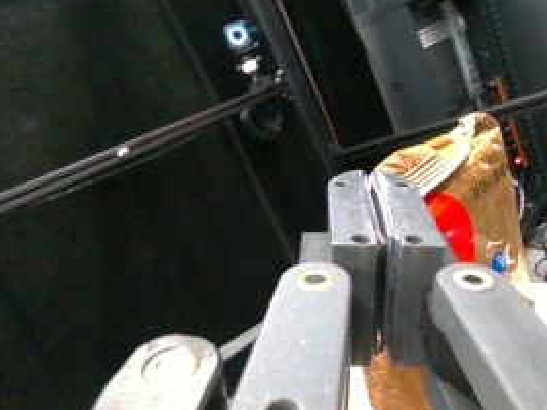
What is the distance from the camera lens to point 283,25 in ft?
4.960

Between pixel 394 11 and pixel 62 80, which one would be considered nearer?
pixel 62 80

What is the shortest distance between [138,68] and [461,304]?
4.521 feet

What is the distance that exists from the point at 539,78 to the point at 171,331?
1.520 meters

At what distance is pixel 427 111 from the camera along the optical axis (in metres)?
1.532

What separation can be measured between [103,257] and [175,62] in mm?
608

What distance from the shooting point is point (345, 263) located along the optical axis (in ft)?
0.269

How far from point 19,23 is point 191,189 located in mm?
588

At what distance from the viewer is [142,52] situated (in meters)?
1.327

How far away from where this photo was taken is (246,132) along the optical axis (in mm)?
1491

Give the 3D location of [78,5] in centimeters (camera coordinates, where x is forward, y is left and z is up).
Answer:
(124.9, 51.7, 53.8)

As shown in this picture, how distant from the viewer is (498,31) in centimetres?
171.8

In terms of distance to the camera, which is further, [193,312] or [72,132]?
[193,312]

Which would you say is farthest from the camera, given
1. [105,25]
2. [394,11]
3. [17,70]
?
[394,11]

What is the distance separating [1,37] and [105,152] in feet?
1.165

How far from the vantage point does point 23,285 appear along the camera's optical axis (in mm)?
1098

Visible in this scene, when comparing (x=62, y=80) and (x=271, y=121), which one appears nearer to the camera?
(x=62, y=80)

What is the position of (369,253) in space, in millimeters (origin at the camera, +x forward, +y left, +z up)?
(81, -18, -9)

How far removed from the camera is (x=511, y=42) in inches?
64.88

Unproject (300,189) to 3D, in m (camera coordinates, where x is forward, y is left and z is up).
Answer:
(1.586, -0.100, 0.055)

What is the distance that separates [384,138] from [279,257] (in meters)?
0.520

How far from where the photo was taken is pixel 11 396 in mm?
1060

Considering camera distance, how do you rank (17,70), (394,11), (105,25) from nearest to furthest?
(17,70) → (105,25) → (394,11)
